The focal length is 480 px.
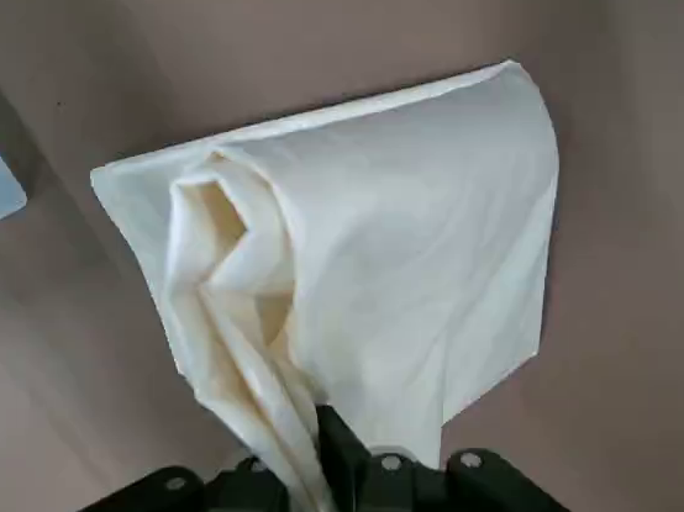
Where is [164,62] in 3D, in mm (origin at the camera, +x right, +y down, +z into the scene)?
(-145, -159, 390)

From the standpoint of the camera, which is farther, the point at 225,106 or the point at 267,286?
the point at 225,106

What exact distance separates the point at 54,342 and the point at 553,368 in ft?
1.731

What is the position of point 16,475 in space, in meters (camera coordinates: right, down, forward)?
(-0.441, 0.298, 0.646)

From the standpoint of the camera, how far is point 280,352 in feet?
0.581

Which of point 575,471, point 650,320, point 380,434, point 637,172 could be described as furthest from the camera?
point 575,471

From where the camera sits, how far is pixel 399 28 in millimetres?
350

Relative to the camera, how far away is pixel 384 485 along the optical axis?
0.326ft

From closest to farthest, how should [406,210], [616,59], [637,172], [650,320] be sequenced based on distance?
[406,210]
[616,59]
[637,172]
[650,320]

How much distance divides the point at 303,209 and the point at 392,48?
0.234 meters

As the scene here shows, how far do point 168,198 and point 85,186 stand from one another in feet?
0.294

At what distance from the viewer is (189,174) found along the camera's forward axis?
6.07 inches

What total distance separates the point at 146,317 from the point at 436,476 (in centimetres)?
45.5

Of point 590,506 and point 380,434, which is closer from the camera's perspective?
point 380,434

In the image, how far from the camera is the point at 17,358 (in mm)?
556

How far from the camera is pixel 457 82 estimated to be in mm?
345

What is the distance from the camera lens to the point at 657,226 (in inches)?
14.68

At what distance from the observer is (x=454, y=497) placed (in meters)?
0.097

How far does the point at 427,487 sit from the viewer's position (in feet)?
0.326

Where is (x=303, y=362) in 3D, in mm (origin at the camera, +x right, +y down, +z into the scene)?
(-15, 42, 190)

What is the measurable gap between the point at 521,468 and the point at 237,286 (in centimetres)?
45.5

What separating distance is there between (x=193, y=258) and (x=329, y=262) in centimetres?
5.8

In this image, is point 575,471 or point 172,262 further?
point 575,471
